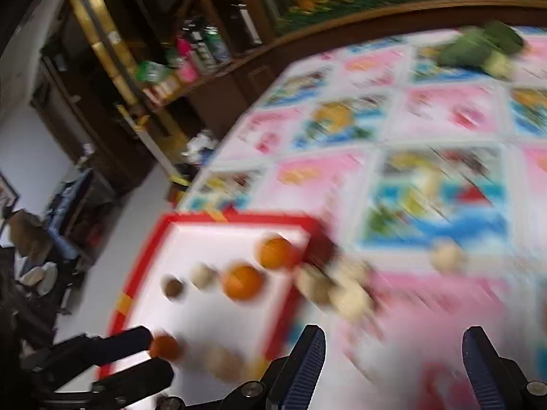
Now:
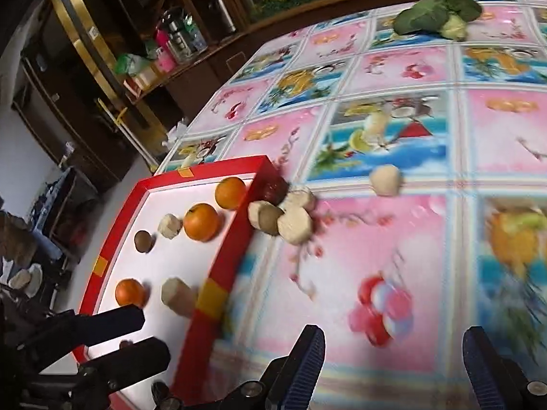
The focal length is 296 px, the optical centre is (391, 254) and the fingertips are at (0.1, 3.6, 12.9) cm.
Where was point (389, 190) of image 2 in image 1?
[450, 269]
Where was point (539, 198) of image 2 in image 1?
out of view
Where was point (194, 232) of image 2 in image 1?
[233, 293]
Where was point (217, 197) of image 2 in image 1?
[257, 254]
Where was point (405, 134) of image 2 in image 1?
[459, 197]
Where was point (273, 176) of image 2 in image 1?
[319, 236]
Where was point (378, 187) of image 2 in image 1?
[439, 266]
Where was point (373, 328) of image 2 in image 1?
out of view
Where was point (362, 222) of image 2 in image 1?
[423, 303]
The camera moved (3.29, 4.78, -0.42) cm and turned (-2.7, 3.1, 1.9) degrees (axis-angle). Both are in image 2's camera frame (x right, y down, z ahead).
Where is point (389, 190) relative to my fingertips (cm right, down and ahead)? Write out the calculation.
In image 1: (450, 269)
Lens distortion: small
Without the rotation = (450, 269) rotated by (2.7, -3.1, -1.9) degrees = (434, 253)
Parallax in y = 253 − 190 = 63 px
Pixels from centre = 253 − 254 = -1 px
Depth = (focal length × move down − pixels from centre × move ahead) ÷ parallax = (296 × 4.78 − (-1) × (-0.42)) ÷ 63 = (1414.88 − 0.42) ÷ 63 = 1414.46 ÷ 63 = 22.5 cm
Right of the camera = (x − centre x) × depth ÷ focal length = (389 − 391) × 22.5 ÷ 296 = -0.2 cm
Down from the camera = (y − centre y) × depth ÷ focal length = (190 − 254) × 22.5 ÷ 296 = -4.9 cm
Offset = (right, down, depth) − fingertips = (-0.2, -4.9, 22.5) − (0.1, 3.6, 12.9) = (-0.3, -8.5, 9.6) cm
If I closed now, would that point be between the fingertips? no
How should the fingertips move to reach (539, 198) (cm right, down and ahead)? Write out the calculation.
In image 1: out of view, so can't triangulate
Estimated depth ≈ 19.5 cm
Right of the camera ≈ 10.9 cm
Down from the camera ≈ -4.1 cm
Offset = (right, down, depth) − fingertips = (10.9, -4.1, 19.5) − (0.1, 3.6, 12.9) = (10.8, -7.7, 6.6) cm
If I closed now, would that point be between the fingertips? no
